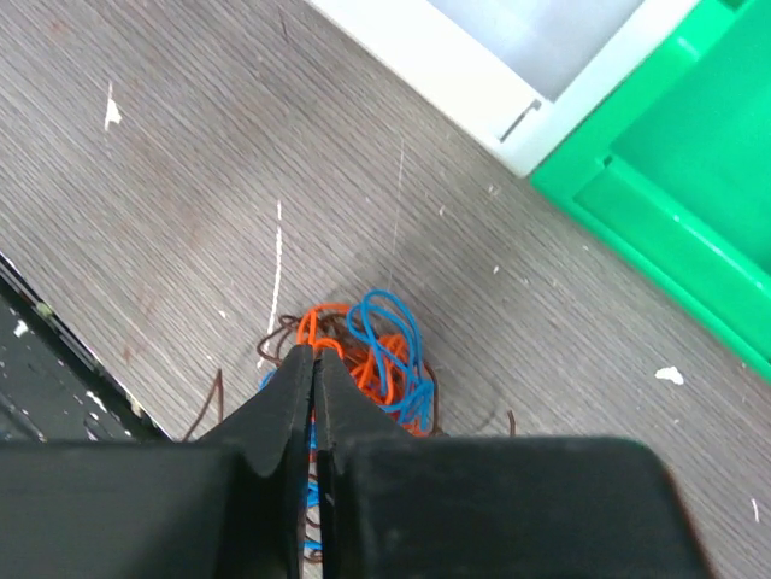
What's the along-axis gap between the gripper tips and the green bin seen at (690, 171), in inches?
In the pointing direction, the distance still to close between the jaws and the green bin seen at (690, 171) is 3.4 in.

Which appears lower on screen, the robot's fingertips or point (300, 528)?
Point (300, 528) is lower in the frame.

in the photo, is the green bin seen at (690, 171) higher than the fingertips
Yes.

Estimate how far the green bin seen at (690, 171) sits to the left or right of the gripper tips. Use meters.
Laterally, the green bin seen at (690, 171) lies away from the gripper tips by 0.150 m to the right.

